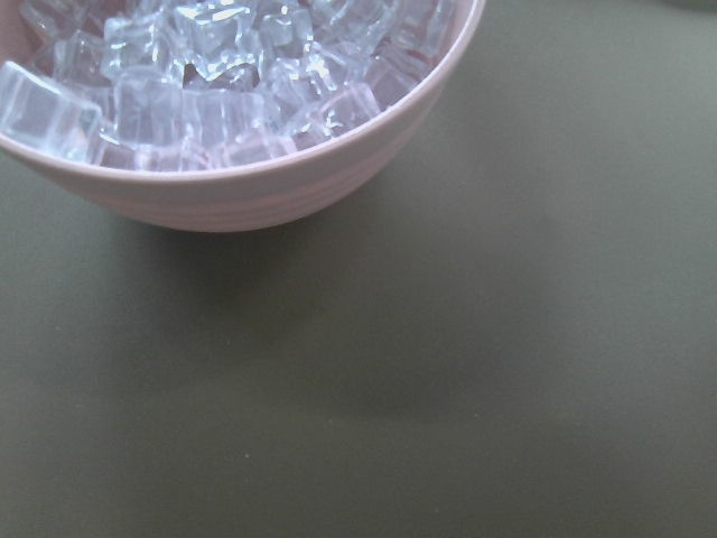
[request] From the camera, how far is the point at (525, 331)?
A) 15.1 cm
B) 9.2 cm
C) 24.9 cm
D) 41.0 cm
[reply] C) 24.9 cm
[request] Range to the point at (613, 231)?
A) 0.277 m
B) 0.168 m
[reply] A) 0.277 m
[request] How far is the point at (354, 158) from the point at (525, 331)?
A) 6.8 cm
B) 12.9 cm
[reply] B) 12.9 cm
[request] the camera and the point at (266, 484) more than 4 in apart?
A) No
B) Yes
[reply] B) Yes
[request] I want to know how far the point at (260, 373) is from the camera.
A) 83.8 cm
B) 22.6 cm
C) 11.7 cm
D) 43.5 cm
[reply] B) 22.6 cm
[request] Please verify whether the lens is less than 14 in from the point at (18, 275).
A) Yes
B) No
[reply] A) Yes
